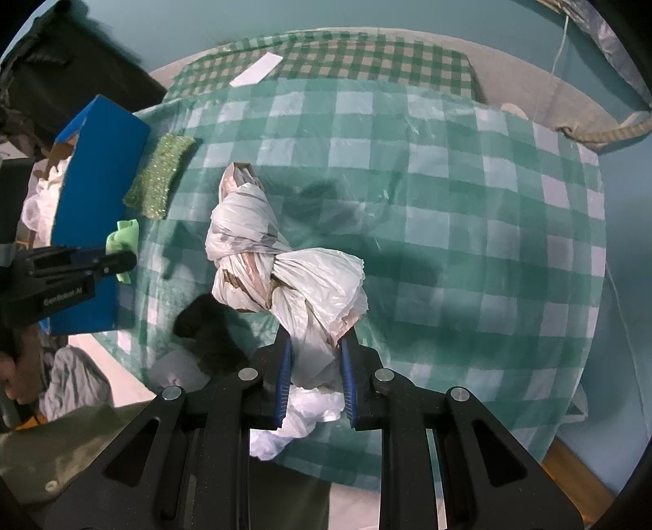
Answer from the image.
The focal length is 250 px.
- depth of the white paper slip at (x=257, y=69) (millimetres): 648
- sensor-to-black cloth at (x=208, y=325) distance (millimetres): 186
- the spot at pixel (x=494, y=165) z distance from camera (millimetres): 166
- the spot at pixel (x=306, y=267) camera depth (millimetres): 114
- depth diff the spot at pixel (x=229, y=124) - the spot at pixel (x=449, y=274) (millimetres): 66
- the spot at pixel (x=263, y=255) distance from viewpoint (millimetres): 121
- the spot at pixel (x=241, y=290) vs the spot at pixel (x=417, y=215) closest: spot at pixel (x=241, y=290)
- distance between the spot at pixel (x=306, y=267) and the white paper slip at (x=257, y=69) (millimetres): 873
